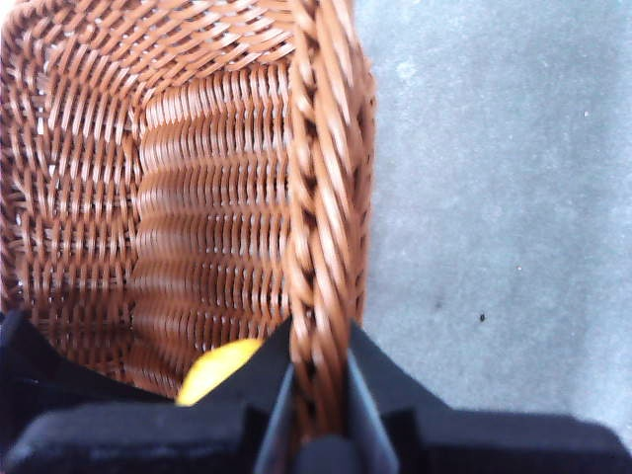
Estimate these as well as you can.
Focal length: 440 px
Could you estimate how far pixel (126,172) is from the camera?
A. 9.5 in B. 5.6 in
A. 9.5 in
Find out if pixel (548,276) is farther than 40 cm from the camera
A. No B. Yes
A. No
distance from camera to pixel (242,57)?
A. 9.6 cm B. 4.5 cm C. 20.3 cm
C. 20.3 cm
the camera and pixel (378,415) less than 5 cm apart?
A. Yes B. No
B. No
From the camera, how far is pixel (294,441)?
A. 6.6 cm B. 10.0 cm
B. 10.0 cm
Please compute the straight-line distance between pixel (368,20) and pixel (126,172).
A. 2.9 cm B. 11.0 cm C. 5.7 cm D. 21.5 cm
D. 21.5 cm
